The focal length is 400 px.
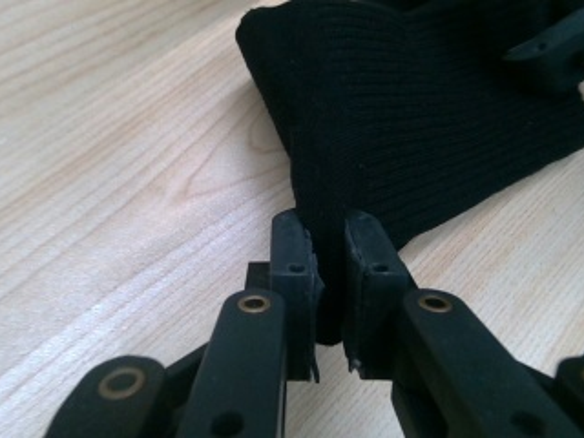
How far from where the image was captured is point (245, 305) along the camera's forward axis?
7.0cm

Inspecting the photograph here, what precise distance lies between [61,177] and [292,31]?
83 mm

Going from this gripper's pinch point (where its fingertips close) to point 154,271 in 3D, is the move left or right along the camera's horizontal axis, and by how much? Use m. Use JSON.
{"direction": "left", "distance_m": 0.048}

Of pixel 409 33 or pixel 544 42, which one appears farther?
pixel 409 33

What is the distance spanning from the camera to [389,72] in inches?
5.10

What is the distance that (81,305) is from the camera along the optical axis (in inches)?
4.37

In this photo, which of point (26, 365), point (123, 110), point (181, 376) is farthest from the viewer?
point (123, 110)

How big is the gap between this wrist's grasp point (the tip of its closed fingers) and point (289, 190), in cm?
2.8

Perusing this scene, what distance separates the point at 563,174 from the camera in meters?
0.161

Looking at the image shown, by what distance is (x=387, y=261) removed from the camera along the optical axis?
78 mm

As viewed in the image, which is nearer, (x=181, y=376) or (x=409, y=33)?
(x=181, y=376)

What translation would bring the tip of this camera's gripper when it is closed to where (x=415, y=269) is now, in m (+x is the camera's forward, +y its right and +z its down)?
(0.018, 0.034, 0.009)

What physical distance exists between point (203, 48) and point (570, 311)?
0.533 feet

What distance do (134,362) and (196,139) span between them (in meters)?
0.089

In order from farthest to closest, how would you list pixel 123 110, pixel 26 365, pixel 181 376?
pixel 123 110
pixel 26 365
pixel 181 376

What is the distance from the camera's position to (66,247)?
0.115m

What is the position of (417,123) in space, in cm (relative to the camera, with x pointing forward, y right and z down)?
(12.9, 4.0, -3.1)

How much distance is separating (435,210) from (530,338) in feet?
0.187

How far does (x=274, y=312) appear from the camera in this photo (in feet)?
0.221

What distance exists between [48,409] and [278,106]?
0.103 metres

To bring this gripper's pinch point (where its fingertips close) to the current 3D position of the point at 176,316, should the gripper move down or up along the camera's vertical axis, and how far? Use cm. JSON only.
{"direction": "down", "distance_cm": 2.1}

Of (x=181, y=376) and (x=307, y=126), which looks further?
(x=307, y=126)

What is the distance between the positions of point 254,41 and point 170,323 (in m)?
0.085

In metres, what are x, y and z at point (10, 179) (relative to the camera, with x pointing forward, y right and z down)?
(0.118, -0.086, -0.012)

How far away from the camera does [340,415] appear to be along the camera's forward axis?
0.116 m

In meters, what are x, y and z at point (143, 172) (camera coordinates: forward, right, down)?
(0.127, -0.048, -0.015)

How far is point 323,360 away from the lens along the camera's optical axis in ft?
0.393
